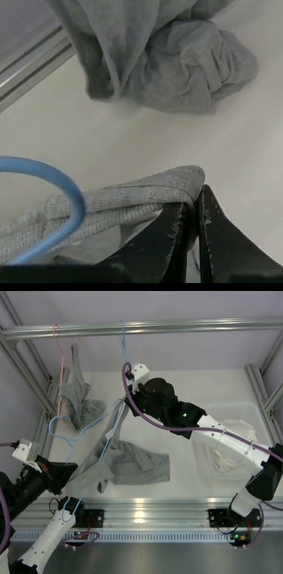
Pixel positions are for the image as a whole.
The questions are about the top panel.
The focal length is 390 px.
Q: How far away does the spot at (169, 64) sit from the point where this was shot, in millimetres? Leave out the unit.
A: 495
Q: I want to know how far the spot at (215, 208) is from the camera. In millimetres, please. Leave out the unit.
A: 115
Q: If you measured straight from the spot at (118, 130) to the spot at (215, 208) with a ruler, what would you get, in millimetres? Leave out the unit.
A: 424
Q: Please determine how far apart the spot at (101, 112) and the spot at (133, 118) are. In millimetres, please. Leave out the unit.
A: 48
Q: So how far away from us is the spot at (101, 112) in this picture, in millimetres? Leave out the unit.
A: 553
